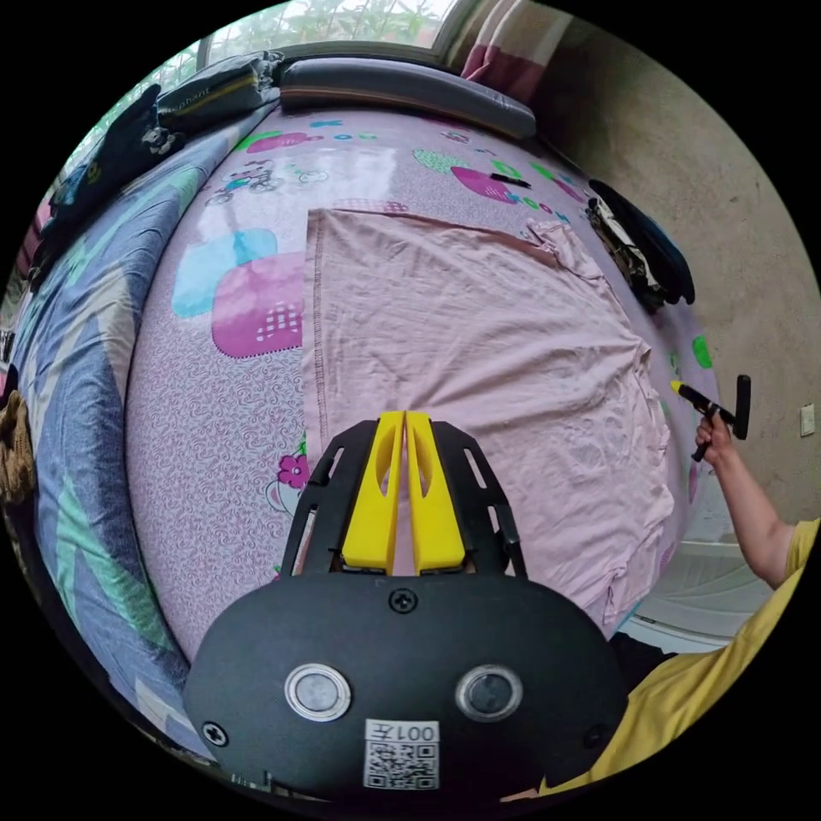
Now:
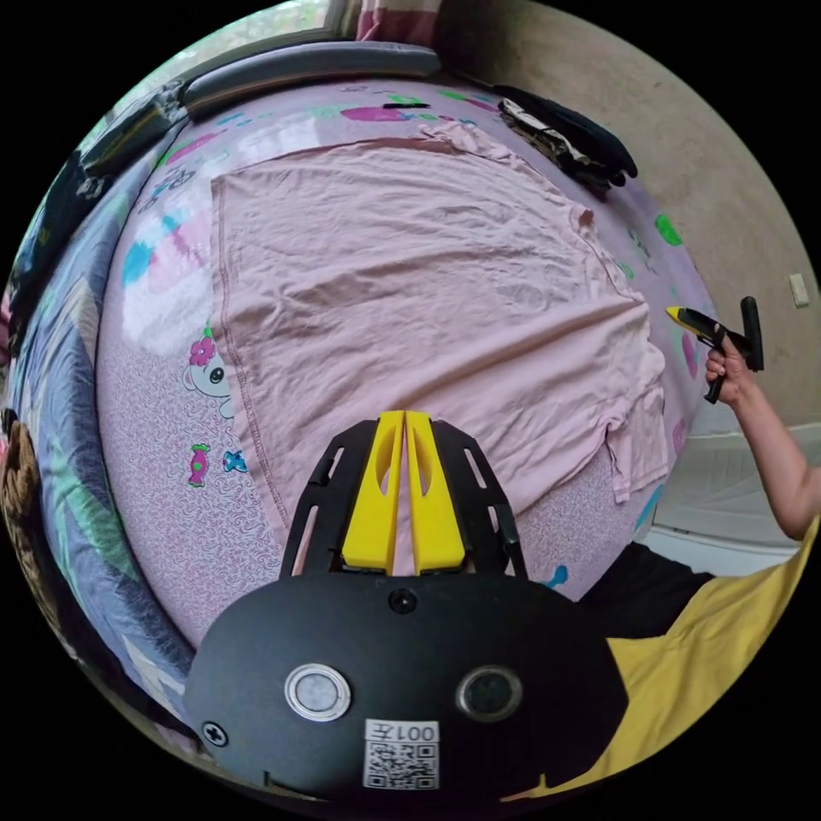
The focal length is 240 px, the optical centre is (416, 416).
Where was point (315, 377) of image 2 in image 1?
hidden
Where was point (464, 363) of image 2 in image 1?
[537, 530]
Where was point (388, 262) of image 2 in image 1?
[502, 422]
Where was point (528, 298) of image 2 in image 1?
[592, 465]
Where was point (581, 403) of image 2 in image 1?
[602, 553]
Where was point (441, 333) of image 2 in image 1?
[528, 503]
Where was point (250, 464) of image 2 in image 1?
hidden
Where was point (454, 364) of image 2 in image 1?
[530, 531]
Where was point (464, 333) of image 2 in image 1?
[544, 502]
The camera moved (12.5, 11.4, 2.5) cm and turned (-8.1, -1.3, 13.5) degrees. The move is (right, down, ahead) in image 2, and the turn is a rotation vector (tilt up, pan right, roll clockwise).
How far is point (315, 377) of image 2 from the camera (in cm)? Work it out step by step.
In image 1: hidden, so can't triangulate
Estimated depth ~ 20.3 cm
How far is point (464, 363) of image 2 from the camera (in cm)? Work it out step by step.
In image 1: (537, 530)
Lens distortion: too large to triangulate
Estimated depth ~ 23.1 cm
